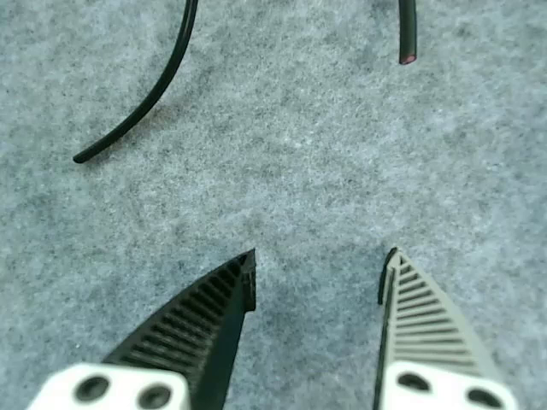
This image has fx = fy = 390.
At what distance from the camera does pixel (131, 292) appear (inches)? 5 inches
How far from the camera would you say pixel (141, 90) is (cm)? 14 centimeters
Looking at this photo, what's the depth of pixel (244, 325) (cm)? 13 centimeters
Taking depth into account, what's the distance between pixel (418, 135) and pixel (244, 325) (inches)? 3 inches
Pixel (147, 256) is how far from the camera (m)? 0.14 meters
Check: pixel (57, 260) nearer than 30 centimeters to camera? Yes
